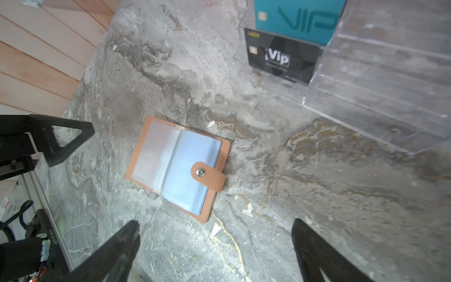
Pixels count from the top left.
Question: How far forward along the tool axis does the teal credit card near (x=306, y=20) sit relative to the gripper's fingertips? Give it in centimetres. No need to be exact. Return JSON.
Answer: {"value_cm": 12}

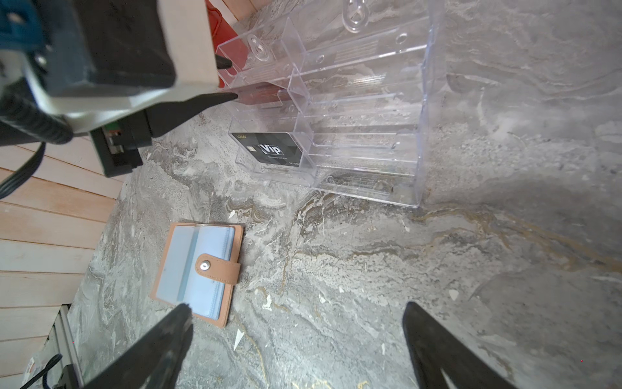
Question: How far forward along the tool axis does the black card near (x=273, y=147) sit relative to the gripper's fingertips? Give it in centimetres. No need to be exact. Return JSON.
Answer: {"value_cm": 16}

